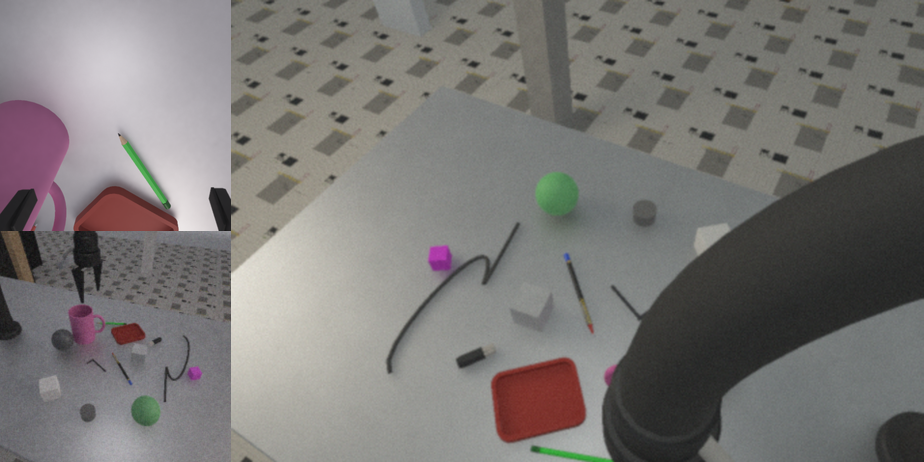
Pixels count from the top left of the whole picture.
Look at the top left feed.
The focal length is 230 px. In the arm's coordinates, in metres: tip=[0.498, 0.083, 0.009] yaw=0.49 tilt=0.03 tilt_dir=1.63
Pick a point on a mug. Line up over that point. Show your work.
Mug: pixel (4, 165)
Spot straight below the gripper: (130, 106)
Gap right in the image ≈ -0.073 m
Gap up in the image ≈ -0.003 m
Image right, in the arm's axes = (cos(yaw), sin(yaw)) = (cos(0.49), sin(0.49)) = (0.882, 0.471)
Image up, in the arm's axes = (-sin(yaw), cos(yaw)) = (-0.471, 0.882)
Move = gap right * image right + gap up * image up = -0.073 * (0.882, 0.471) + (-0.003) * (-0.471, 0.882) = (-0.063, -0.037) m
Goal = tip + move = (0.498, 0.083) + (-0.063, -0.037) = (0.435, 0.046) m
Distance to move = sqrt((-0.063)^2 + (-0.037)^2) = 0.073 m
Lined up to begin with (within 0.02 m)? 0.073 >= 0.02, so no
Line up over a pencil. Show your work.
Pencil: pixel (144, 172)
Spot straight below the gripper: (130, 106)
Gap right in the image ≈ 0.012 m
Gap up in the image ≈ -0.071 m
Image right, in the arm's axes = (cos(yaw), sin(yaw)) = (cos(0.49), sin(0.49)) = (0.882, 0.471)
Image up, in the arm's axes = (-sin(yaw), cos(yaw)) = (-0.471, 0.882)
Move = gap right * image right + gap up * image up = 0.012 * (0.882, 0.471) + (-0.071) * (-0.471, 0.882) = (0.044, -0.057) m
Goal = tip + move = (0.498, 0.083) + (0.044, -0.057) = (0.542, 0.026) m
Distance to move = sqrt(0.044^2 + (-0.057)^2) = 0.072 m
Lined up to begin with (within 0.02 m)? 0.072 >= 0.02, so no
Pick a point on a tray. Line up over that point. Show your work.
Tray: pixel (123, 214)
Spot straight below the gripper: (130, 106)
Gap right in the image ≈ -0.013 m
Gap up in the image ≈ -0.139 m
Image right, in the arm's axes = (cos(yaw), sin(yaw)) = (cos(0.49), sin(0.49)) = (0.882, 0.471)
Image up, in the arm's axes = (-sin(yaw), cos(yaw)) = (-0.471, 0.882)
Move = gap right * image right + gap up * image up = -0.013 * (0.882, 0.471) + (-0.139) * (-0.471, 0.882) = (0.054, -0.129) m
Goal = tip + move = (0.498, 0.083) + (0.054, -0.129) = (0.552, -0.046) m
Distance to move = sqrt(0.054^2 + (-0.129)^2) = 0.140 m
Lined up to begin with (within 0.02 m)? 0.140 >= 0.02, so no
